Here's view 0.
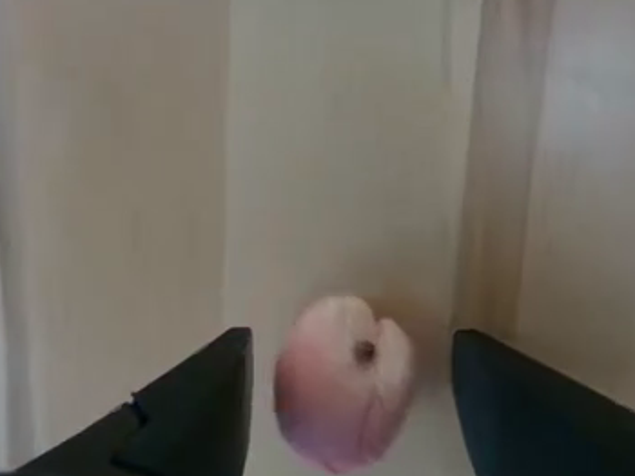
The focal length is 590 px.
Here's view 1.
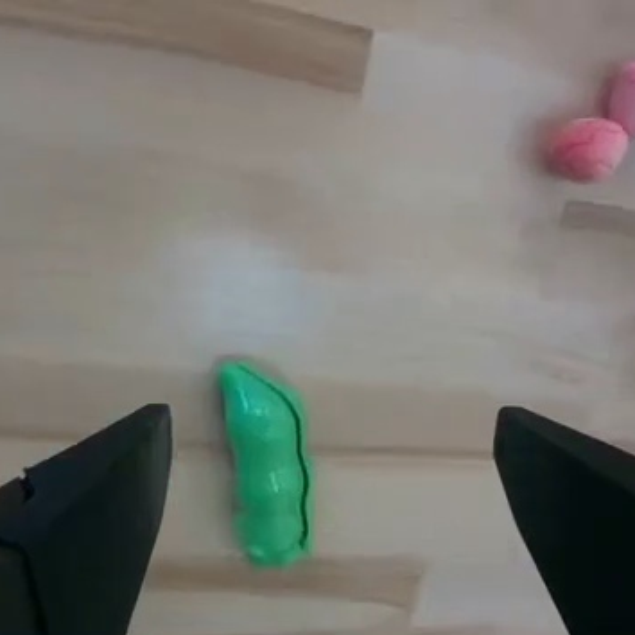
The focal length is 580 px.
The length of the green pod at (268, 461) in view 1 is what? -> 3.4 inches
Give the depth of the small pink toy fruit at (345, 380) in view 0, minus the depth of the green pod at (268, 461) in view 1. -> -5.2 inches
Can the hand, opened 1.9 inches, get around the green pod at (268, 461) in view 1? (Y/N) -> Y
